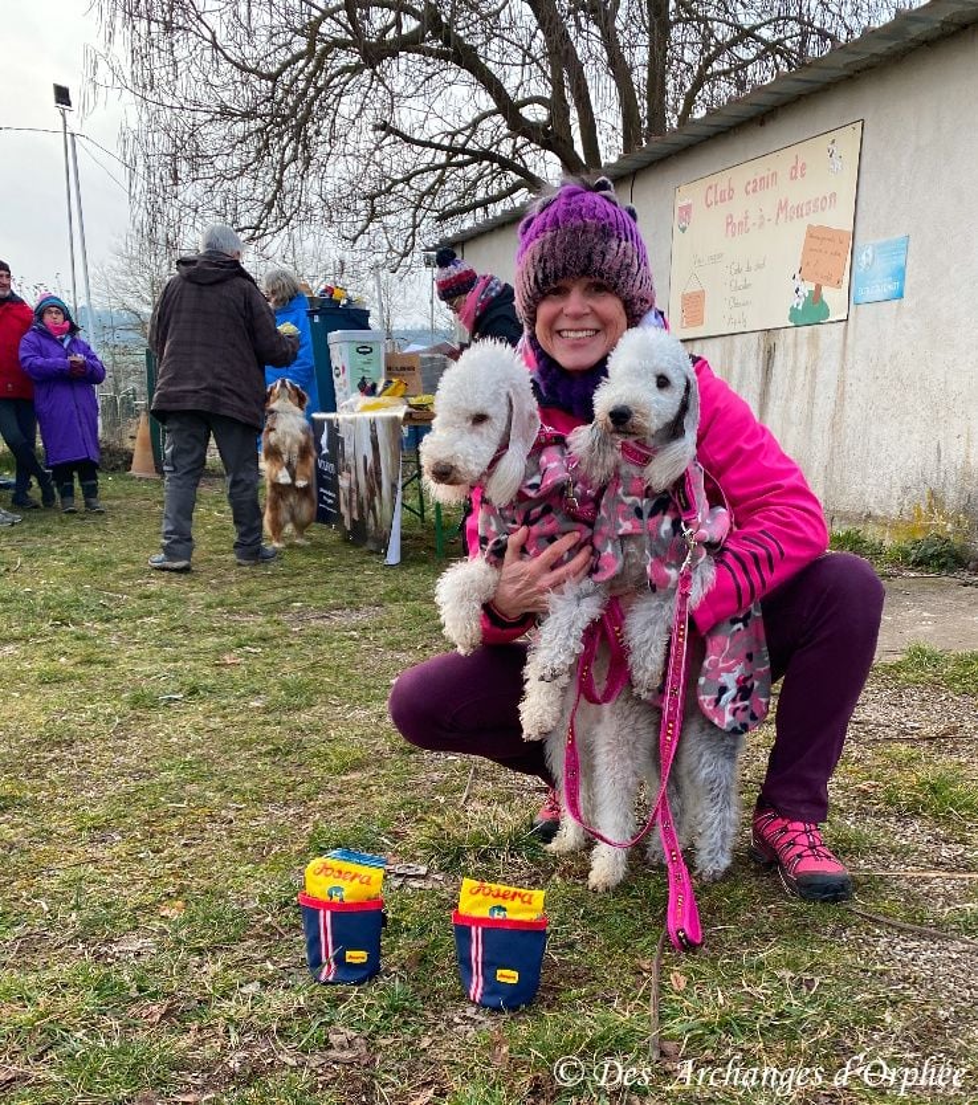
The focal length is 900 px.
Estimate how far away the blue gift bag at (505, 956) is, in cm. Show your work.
Opposite edges: (499, 920), (499, 1011)
Physical span: about 16.2 cm
Span in the image = 1011 - 920 = 91 px
Distance = focal length * physical span / span in the image = 900 * 16.2 / 91 = 160.2 cm
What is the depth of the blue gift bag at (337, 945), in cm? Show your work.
Opposite edges: (342, 902), (342, 984)
Physical span: about 15.3 cm
Span in the image = 984 - 902 = 82 px
Distance = focal length * physical span / span in the image = 900 * 15.3 / 82 = 167.9 cm
